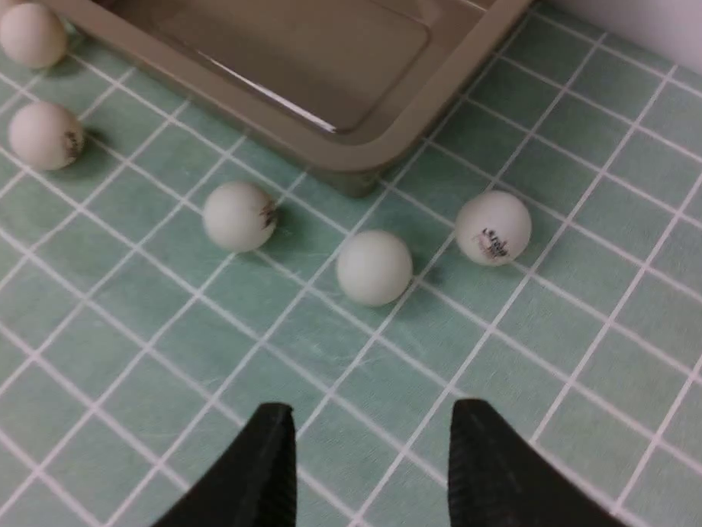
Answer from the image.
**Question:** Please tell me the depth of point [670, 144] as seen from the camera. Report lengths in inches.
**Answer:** Roughly 12.9 in.

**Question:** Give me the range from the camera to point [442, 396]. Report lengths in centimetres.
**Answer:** Roughly 29.7 cm.

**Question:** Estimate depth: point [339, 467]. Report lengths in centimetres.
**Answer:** Roughly 29.1 cm.

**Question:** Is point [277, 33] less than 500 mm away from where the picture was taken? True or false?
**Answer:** True.

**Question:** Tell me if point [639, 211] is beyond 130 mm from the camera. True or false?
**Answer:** True.

